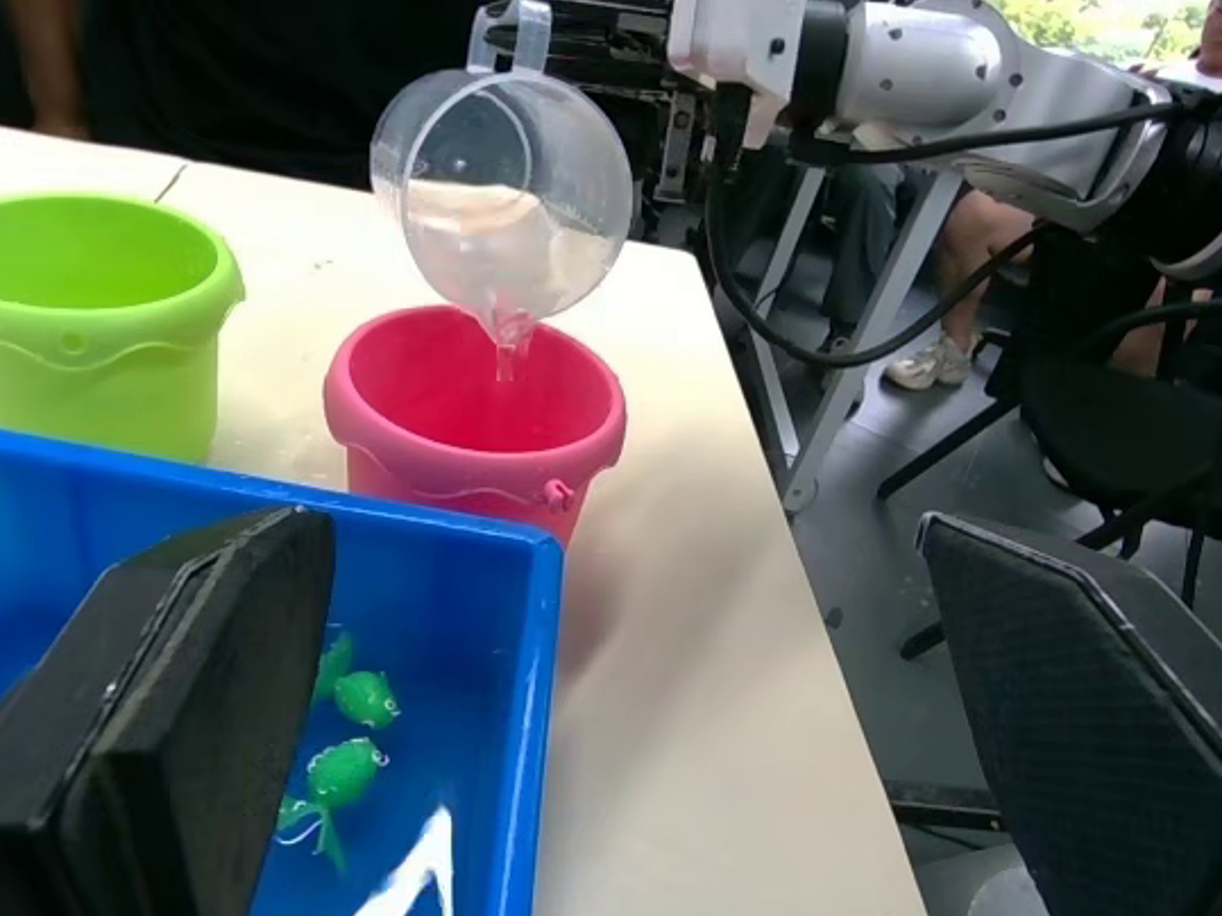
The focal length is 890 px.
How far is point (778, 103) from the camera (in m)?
0.304
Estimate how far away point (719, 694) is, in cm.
35.0
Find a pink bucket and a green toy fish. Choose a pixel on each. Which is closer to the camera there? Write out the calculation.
Pink bucket: pixel (431, 393), depth ≈ 35.6 cm
Green toy fish: pixel (361, 694), depth ≈ 27.7 cm
Depths: 27.7 < 35.6
Closer to the camera: green toy fish
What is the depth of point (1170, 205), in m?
0.345
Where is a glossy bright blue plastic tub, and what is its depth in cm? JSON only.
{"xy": [3, 524], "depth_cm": 26.8}
